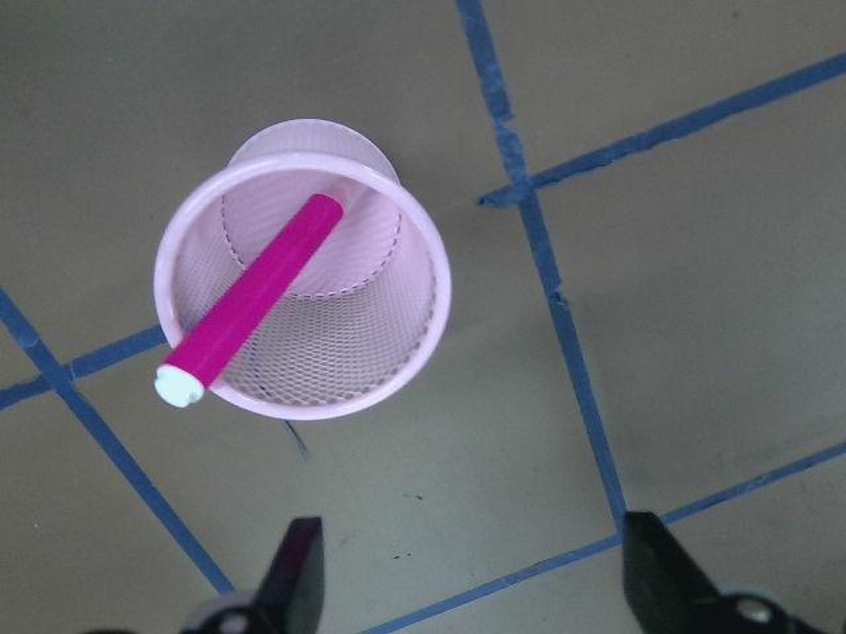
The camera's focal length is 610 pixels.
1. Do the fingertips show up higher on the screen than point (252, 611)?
Yes.
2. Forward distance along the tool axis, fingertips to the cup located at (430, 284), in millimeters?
It's 56 millimeters.
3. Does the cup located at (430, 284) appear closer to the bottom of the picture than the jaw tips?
No.
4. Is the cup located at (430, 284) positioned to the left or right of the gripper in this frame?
Left for the cup located at (430, 284).
